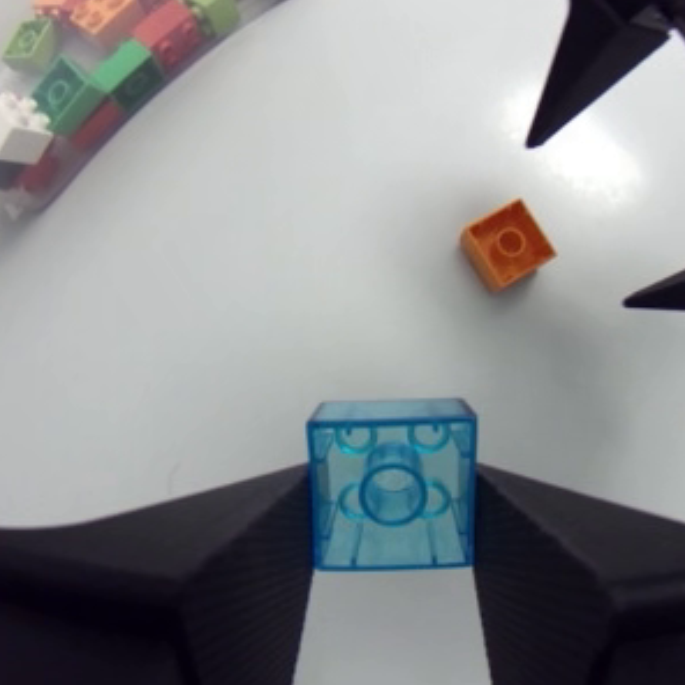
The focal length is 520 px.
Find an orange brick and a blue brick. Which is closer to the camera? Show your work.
Orange brick: at (503, 244), depth ≈ 24.0 cm
Blue brick: at (392, 447), depth ≈ 9.8 cm
Comparison: 9.8 < 24.0
Answer: blue brick
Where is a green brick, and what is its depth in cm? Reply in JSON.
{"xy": [68, 96], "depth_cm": 20.2}
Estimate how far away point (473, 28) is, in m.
0.27
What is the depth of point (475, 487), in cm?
9.8
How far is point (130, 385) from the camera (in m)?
0.24
